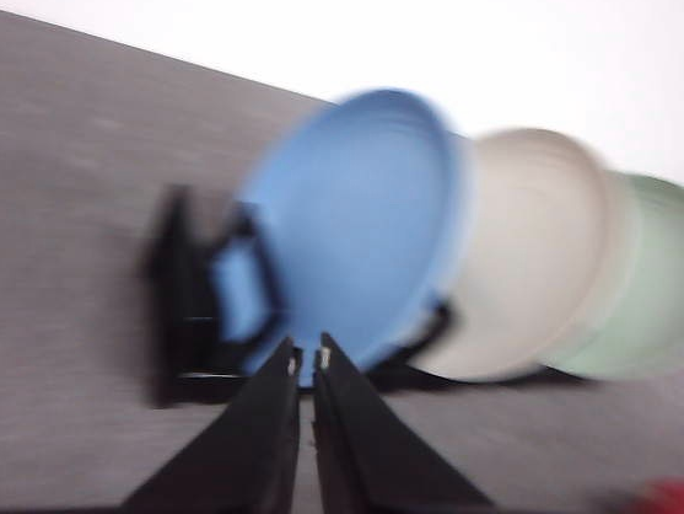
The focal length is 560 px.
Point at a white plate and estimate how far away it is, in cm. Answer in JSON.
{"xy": [538, 280], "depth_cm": 42.1}
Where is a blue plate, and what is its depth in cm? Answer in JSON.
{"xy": [357, 197], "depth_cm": 40.3}
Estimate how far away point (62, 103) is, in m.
0.525
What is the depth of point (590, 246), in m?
0.406
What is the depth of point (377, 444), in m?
0.082
